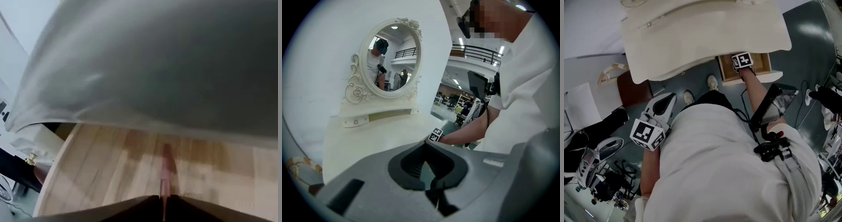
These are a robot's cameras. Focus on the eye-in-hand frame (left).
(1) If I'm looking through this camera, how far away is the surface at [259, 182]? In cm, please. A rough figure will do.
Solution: Roughly 7 centimeters.
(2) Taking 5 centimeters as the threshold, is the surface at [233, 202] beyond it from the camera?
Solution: Yes.
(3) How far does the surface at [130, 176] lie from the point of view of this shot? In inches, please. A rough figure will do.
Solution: Its depth is about 6 inches.
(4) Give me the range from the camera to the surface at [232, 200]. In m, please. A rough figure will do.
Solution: Its depth is about 0.07 meters.
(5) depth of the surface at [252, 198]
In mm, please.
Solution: Looks like 63 millimeters.
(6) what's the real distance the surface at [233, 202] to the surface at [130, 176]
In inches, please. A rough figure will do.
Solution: It comes to 6 inches.
